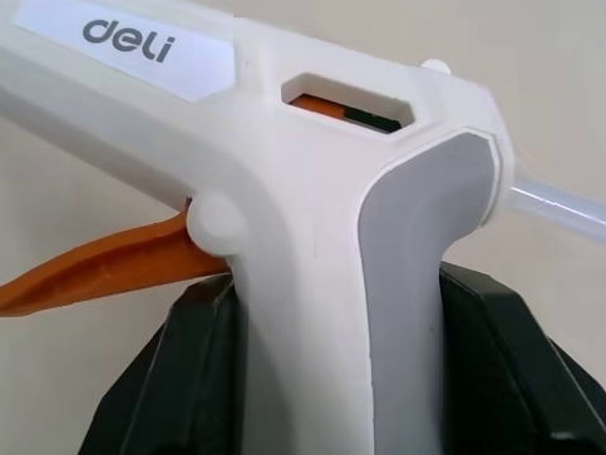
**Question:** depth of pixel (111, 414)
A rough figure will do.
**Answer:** 6 cm, roughly.

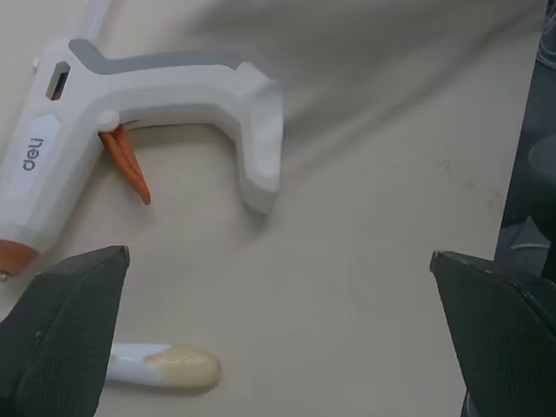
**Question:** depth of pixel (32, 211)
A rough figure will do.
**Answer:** 20 cm, roughly.

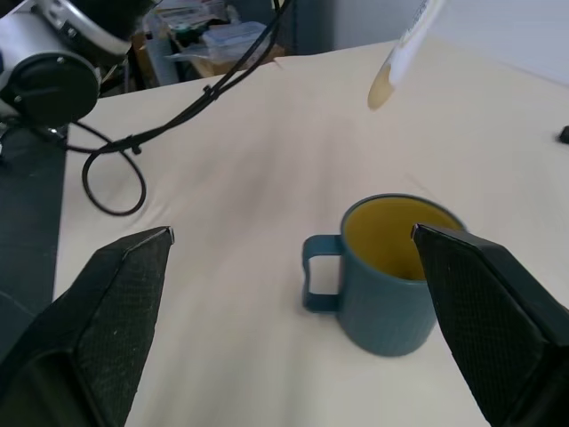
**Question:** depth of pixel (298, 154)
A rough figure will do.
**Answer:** 46 cm, roughly.

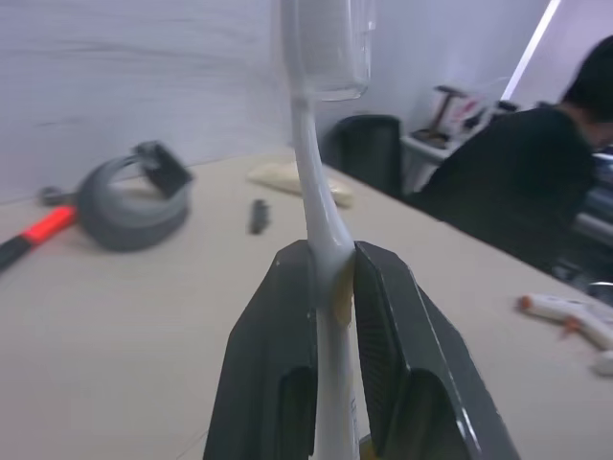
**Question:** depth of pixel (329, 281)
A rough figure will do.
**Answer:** 9 cm, roughly.

